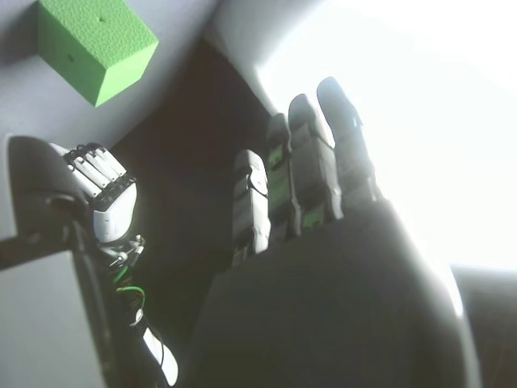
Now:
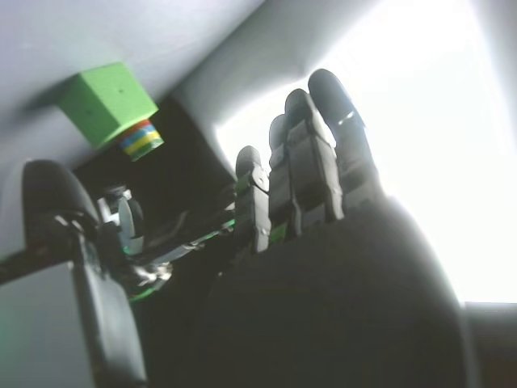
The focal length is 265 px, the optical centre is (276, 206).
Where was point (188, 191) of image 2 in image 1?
[236, 149]
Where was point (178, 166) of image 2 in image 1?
[223, 122]
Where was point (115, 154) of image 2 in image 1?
[160, 116]
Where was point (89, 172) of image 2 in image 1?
[139, 137]
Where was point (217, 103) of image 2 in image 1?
[254, 36]
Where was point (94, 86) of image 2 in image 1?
[61, 15]
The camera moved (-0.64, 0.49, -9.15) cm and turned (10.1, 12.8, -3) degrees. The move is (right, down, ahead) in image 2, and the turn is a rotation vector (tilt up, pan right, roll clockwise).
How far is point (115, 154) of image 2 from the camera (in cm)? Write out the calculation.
In image 1: (160, 116)
Lens distortion: small
With the camera's turn undone = (160, 116) rotated by (-10.1, -12.8, 3) degrees = (93, 150)
Shift in x = 93 - 115 = -22 px
Pixels from centre = 93 - 276 = -183 px
Depth = (focal length * move right - pixels from centre * move ahead) / shift = (265 * (-0.64) - (-183) * (-9.15)) / (-22) = (-169.6 - 1674.45) / (-22) = -1844.05 / (-22) = 83.8 cm
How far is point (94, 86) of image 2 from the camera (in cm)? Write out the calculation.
In image 1: (61, 15)
Lens distortion: too large to triangulate
Estimated depth: about 25.8 cm
